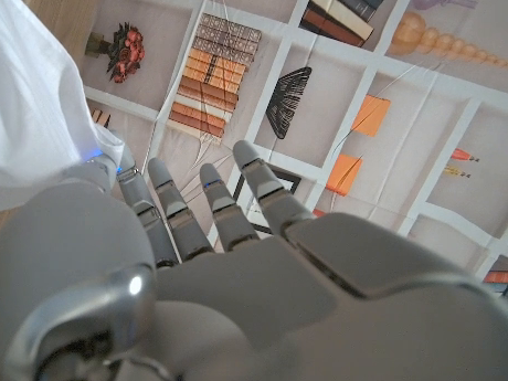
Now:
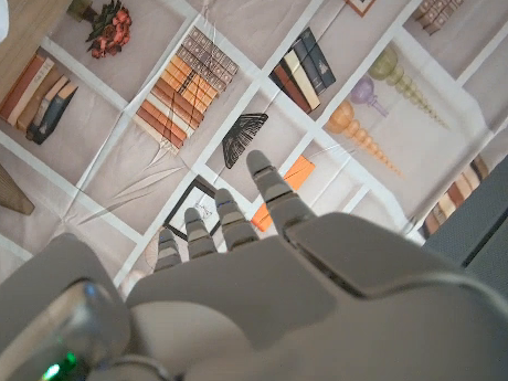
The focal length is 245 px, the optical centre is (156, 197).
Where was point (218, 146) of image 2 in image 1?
[262, 119]
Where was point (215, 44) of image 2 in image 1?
[230, 20]
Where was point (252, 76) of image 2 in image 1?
[279, 35]
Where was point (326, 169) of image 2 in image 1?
[407, 99]
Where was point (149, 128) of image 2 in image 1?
[185, 128]
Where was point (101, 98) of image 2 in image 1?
[132, 117]
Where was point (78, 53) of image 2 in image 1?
[103, 85]
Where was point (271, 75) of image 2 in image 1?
[301, 24]
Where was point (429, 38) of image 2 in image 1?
out of view
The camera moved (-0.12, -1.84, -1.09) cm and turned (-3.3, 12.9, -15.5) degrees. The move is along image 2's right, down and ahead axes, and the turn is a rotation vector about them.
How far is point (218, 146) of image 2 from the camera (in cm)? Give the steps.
Same point in image 1: (262, 119)
Lens distortion: small, but non-square pixels can throw off triangulation
Depth by eye: about 46.6 cm
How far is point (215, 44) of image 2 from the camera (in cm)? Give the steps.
Same point in image 1: (230, 20)
Lens distortion: small, but non-square pixels can throw off triangulation
Depth by eye: about 44.6 cm
